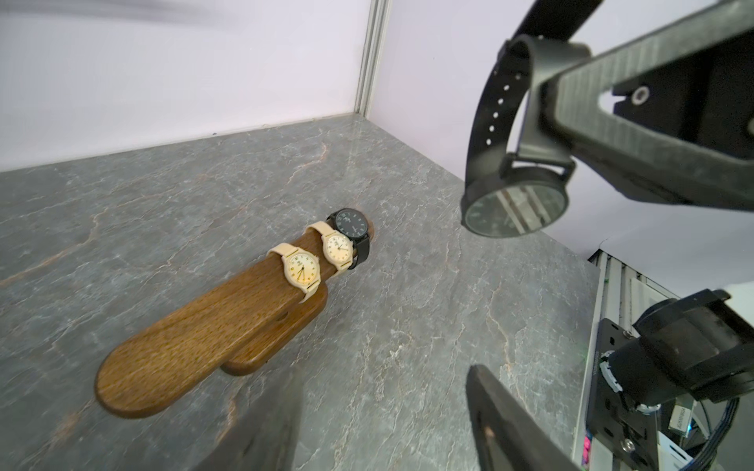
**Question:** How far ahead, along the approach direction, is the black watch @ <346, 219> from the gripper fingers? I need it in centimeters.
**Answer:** approx. 21.4 cm

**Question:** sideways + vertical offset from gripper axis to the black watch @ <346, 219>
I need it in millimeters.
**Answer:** left: 38 mm and down: 37 mm

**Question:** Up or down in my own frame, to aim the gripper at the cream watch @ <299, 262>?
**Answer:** down

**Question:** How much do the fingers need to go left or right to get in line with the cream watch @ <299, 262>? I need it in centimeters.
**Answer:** left: 7.4 cm

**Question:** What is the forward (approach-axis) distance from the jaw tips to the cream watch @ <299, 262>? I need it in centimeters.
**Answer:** approx. 14.5 cm

